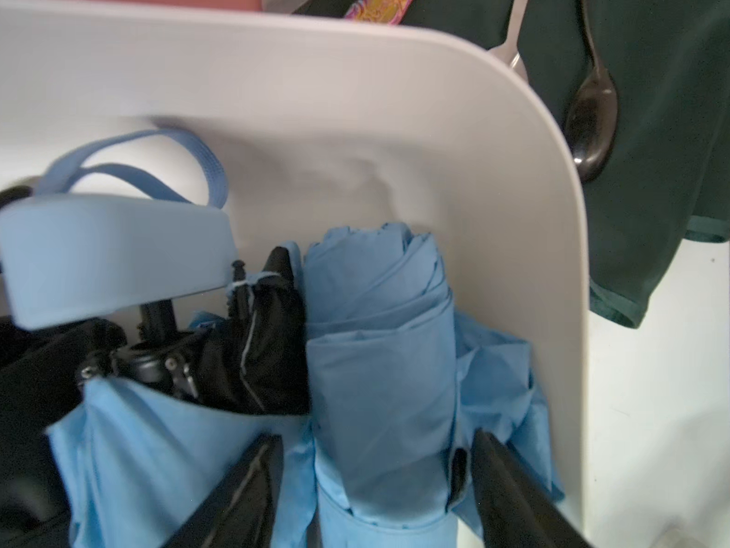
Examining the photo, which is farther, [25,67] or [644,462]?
[644,462]

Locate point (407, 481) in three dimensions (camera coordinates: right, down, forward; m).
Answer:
(0.013, 0.057, 0.092)

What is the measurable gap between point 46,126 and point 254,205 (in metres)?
0.06

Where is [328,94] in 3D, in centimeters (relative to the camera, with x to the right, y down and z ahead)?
(-1.0, -4.7, 8.8)

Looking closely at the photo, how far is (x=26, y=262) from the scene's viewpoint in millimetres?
63

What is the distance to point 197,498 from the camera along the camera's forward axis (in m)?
0.08

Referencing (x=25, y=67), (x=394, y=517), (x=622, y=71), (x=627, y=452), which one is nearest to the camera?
(x=25, y=67)

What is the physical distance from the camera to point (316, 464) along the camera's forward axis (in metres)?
0.09

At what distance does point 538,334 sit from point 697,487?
256mm

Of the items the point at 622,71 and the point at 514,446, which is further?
the point at 622,71

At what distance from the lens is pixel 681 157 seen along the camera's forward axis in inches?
7.00

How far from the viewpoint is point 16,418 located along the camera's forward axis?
7.6 cm

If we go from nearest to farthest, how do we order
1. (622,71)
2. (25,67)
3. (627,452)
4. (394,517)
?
(25,67)
(394,517)
(622,71)
(627,452)

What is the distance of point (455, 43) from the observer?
0.244 feet

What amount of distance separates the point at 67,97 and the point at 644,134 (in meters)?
0.27

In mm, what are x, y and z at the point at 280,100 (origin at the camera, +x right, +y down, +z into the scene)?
(-24, -46, 89)

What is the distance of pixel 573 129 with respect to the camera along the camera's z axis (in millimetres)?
169

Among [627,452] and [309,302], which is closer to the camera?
[309,302]

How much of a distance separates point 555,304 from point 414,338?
0.05 meters

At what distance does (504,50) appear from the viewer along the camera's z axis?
150 mm

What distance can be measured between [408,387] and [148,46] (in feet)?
0.32

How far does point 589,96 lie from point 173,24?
0.648 ft

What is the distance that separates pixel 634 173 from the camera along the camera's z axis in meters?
0.18
